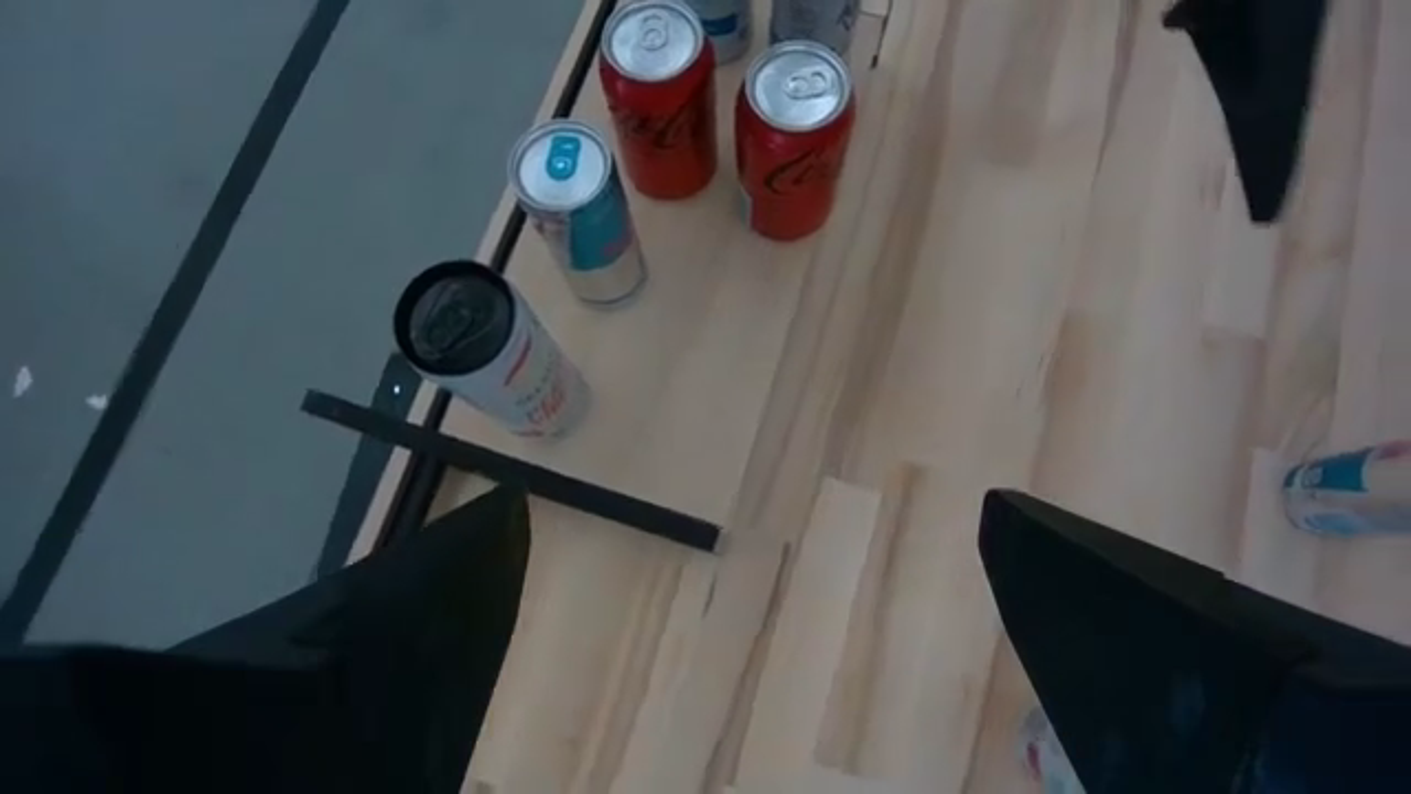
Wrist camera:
[request] Before the grasp: does the blue-topped can at (565,179) fit within a 10 centimeters grip aperture?
A) No B) Yes
[reply] B
[request] From this vantage point, how far off is the blue-topped can at (565,179)?
A) 35.2 centimeters B) 66.0 centimeters
[reply] A
